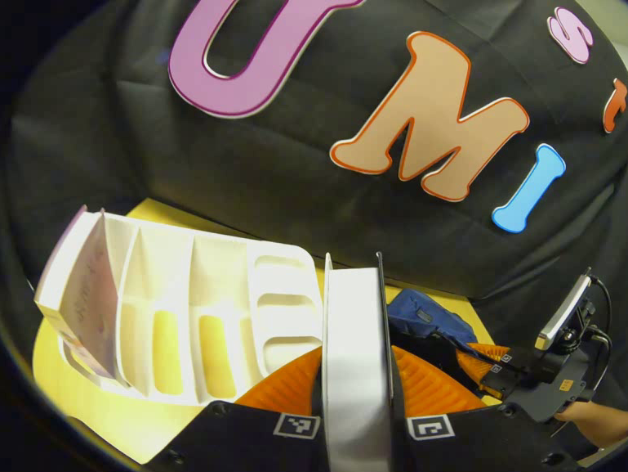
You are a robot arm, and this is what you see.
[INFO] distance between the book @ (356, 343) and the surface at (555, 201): 31 in
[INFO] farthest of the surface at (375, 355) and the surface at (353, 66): the surface at (353, 66)
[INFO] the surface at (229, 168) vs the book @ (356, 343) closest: the book @ (356, 343)
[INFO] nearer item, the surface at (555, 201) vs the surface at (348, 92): the surface at (348, 92)
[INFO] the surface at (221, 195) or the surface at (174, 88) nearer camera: the surface at (174, 88)
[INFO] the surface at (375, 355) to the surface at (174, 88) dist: 21 in
